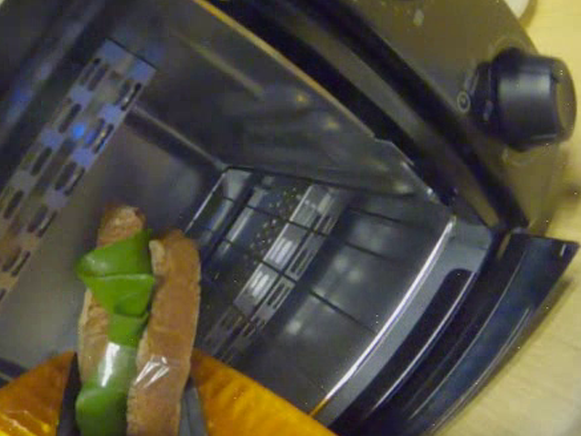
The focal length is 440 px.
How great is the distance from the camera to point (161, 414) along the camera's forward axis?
10.7 cm

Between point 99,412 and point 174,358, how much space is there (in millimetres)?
28

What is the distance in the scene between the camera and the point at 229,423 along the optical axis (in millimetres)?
100

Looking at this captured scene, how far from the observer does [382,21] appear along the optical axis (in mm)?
93

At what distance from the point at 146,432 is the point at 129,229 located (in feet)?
0.24

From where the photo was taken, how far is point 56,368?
0.365ft

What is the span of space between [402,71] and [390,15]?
1.6 centimetres

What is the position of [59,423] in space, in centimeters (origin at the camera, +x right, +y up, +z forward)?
(-5.1, -6.1, 8.5)

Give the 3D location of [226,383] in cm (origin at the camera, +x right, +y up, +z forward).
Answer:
(-1.5, -5.7, 12.2)

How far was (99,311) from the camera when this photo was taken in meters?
0.12

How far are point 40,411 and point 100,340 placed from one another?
3.1 cm

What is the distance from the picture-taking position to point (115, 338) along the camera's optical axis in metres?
0.11

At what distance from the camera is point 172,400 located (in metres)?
0.11

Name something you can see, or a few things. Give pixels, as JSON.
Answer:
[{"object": "black electric oven", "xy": [317, 31]}]

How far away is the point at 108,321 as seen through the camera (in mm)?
114
